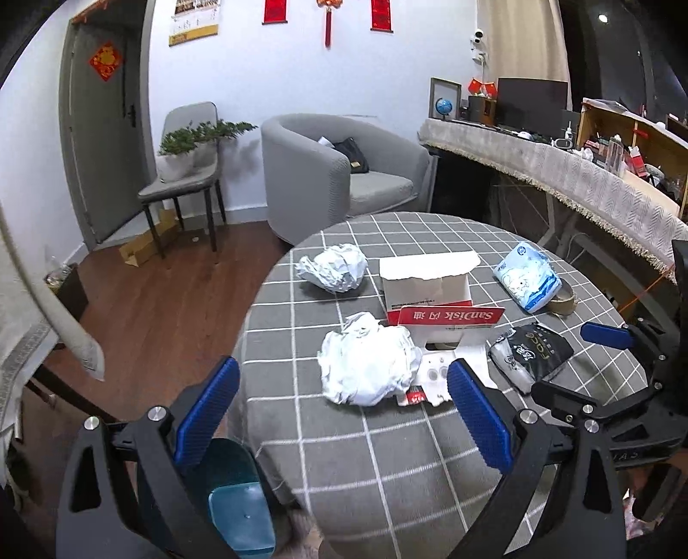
Prompt: What is the depth value of the point at column 367, row 434?
A. 0.23 metres
B. 0.14 metres
C. 0.09 metres
Response: B

Prompt: Could you check which is nearer to the camera, the point at column 234, row 250 or the point at column 207, row 173?
A. the point at column 207, row 173
B. the point at column 234, row 250
Response: A

Prompt: The point at column 266, row 264 or the point at column 530, row 291: which one is nearer the camera?
A. the point at column 266, row 264
B. the point at column 530, row 291
Response: B

Prompt: From where this photo was taken, how far away is the point at column 255, row 113?
A. 2.04 metres
B. 1.23 metres
Response: B

Prompt: Give the depth of the point at column 460, row 103 relative to the camera.
A. 1.36 metres
B. 2.34 metres
Response: A

